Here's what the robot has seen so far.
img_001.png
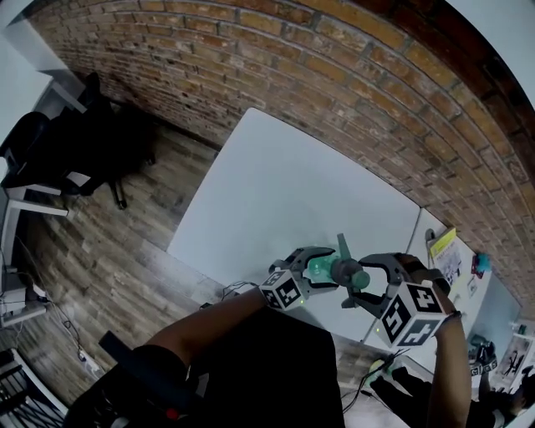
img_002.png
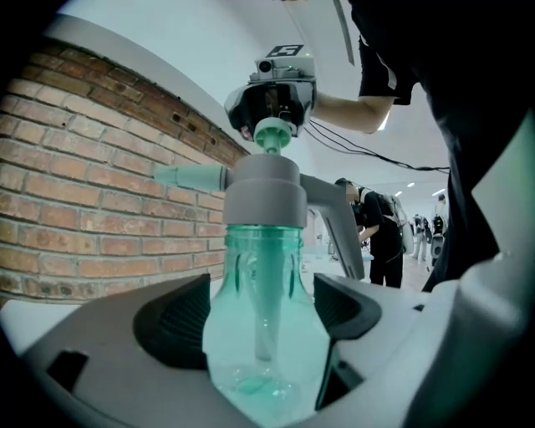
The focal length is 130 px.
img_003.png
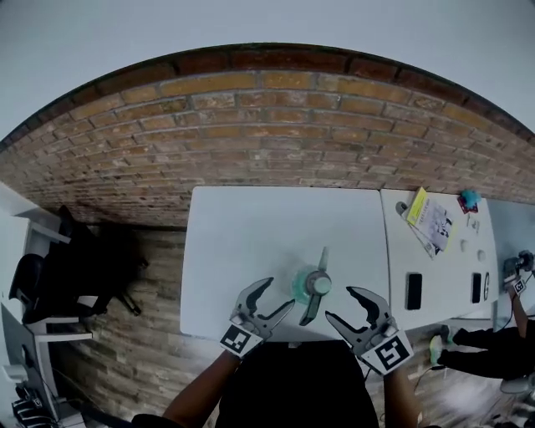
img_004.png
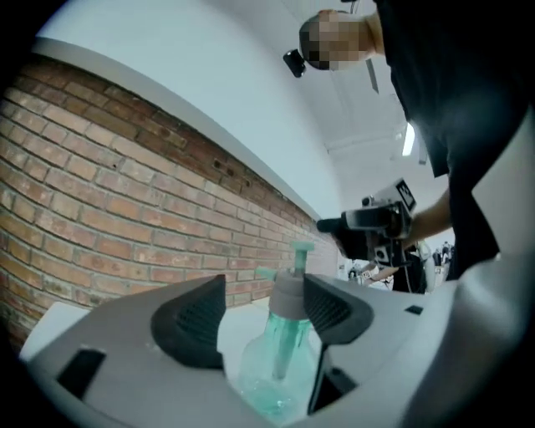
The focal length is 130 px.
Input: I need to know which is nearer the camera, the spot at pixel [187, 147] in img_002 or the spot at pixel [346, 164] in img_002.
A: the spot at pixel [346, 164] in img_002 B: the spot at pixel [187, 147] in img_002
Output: B: the spot at pixel [187, 147] in img_002
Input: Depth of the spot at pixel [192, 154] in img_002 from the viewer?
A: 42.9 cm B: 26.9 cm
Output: A: 42.9 cm
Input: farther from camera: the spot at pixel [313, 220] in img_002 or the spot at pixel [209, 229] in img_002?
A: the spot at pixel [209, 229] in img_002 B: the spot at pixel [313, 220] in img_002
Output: B: the spot at pixel [313, 220] in img_002
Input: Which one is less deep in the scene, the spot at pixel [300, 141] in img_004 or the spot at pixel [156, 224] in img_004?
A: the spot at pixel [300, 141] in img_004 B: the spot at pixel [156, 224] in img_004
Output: B: the spot at pixel [156, 224] in img_004
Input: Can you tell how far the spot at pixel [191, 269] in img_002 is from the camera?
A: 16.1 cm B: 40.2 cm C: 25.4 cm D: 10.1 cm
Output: B: 40.2 cm
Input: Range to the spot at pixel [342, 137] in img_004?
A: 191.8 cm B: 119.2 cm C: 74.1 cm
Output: A: 191.8 cm
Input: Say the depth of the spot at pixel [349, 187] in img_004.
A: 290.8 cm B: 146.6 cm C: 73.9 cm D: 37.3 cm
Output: A: 290.8 cm
